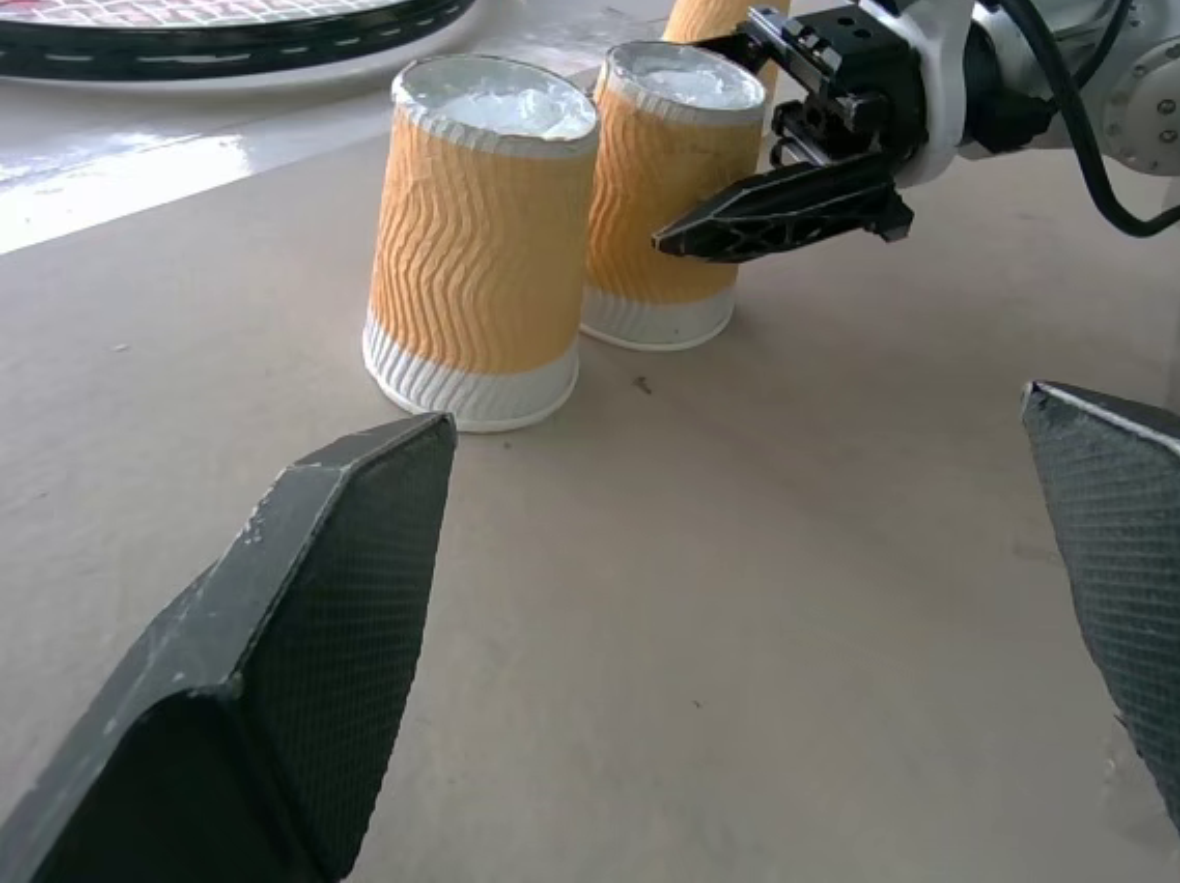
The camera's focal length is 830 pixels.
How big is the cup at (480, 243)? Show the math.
True size: about 10.3 cm
Edges: (463, 430), (497, 58)
Apparent size = sqrt((497 - 463)^2 + (430 - 58)^2) = 374 px
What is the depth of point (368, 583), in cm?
7.4
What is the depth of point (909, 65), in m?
0.260
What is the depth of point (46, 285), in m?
0.227
